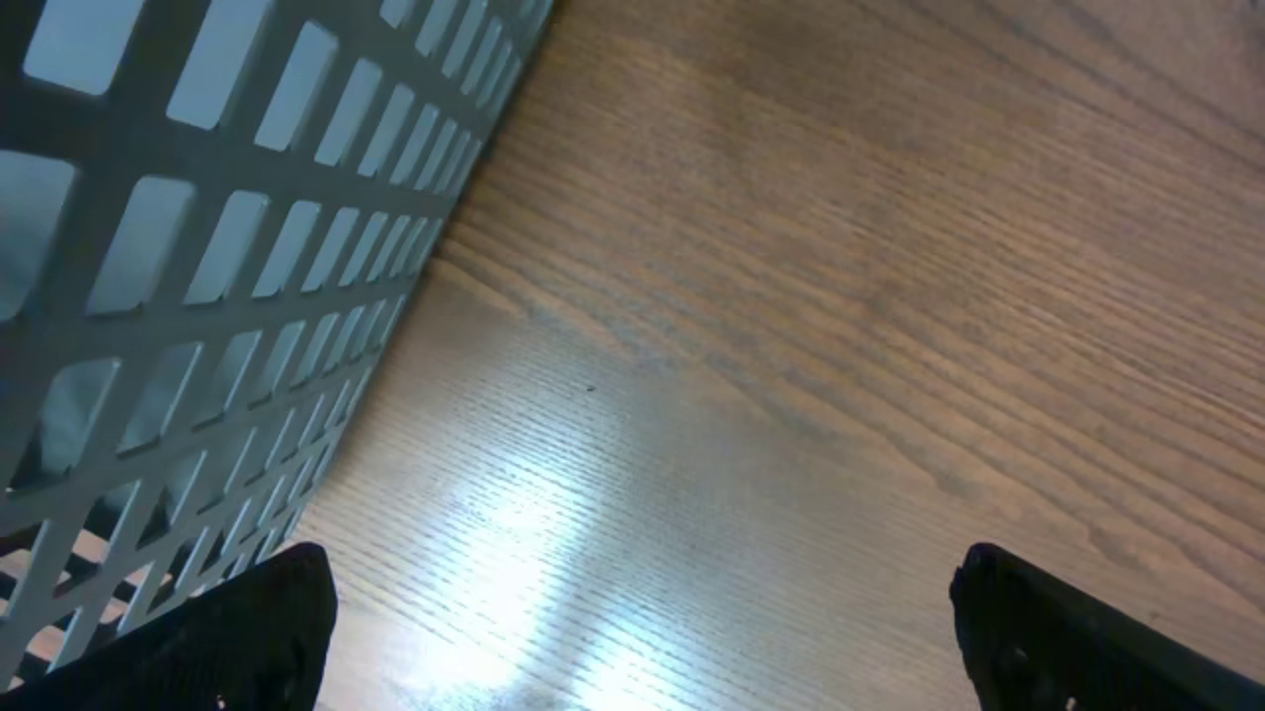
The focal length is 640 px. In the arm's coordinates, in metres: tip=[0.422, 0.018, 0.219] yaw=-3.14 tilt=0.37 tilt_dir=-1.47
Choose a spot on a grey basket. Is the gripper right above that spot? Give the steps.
Grey basket: pixel (244, 137)
Going straight down, the gripper lands at: (653, 384)
Gap right in the picture ≈ -0.077 m
Gap up in the picture ≈ 0.072 m
Picture right, in the arm's axes = (cos(yaw), sin(yaw)) = (cos(-3.14), sin(-3.14)) = (-1.000, -0.002)
Picture up, in the arm's axes = (-sin(yaw), cos(yaw)) = (0.002, -1.000)
Move = gap right × picture right + gap up × picture up = -0.077 × (-1.000, -0.002) + 0.072 × (0.002, -1.000) = (0.077, -0.072) m
Target = tip + move = (0.422, 0.018) + (0.077, -0.072) = (0.499, -0.054) m
Distance to move = √(0.077² + (-0.072)²) = 0.105 m
Lined up (within 0.02 m)? 0.105 ≥ 0.02, so no
